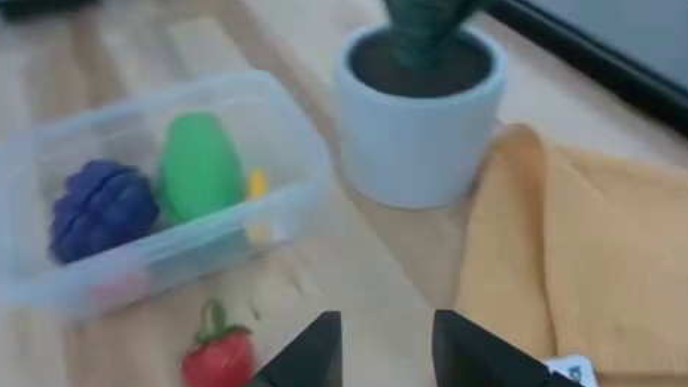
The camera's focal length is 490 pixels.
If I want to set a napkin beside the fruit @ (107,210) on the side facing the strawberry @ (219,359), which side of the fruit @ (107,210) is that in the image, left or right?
right
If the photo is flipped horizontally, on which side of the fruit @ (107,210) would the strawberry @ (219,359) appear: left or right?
left
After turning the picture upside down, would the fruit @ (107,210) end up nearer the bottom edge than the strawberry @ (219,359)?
yes
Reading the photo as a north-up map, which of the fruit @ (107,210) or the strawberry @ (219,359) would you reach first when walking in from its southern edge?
the strawberry
